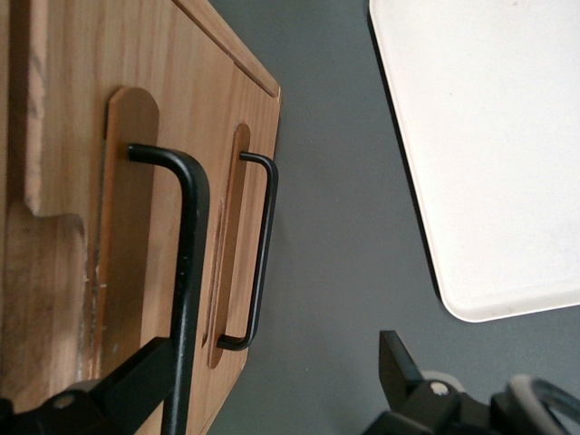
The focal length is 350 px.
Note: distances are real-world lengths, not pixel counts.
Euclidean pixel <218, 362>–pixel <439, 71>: 0.370 metres
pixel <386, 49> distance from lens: 0.374 metres
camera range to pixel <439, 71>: 0.369 metres
